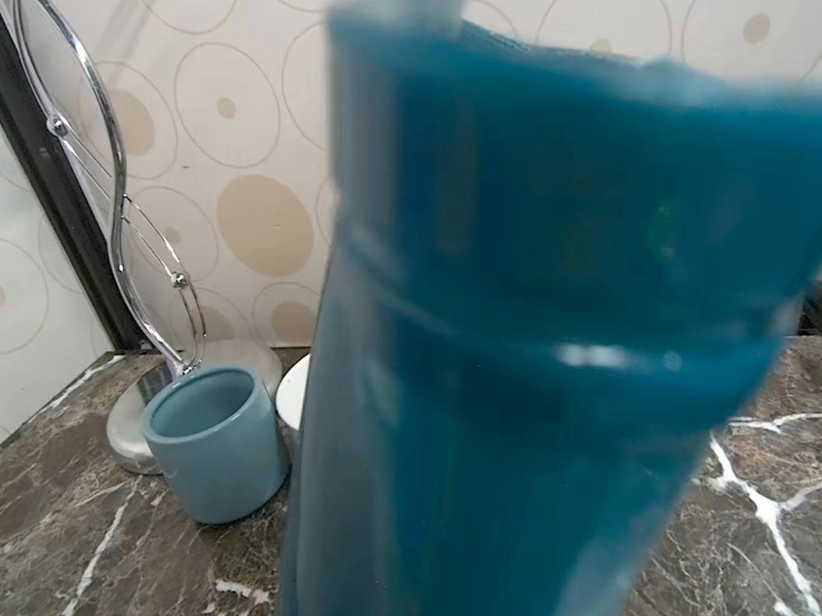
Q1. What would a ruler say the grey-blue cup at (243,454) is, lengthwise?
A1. about 100 millimeters

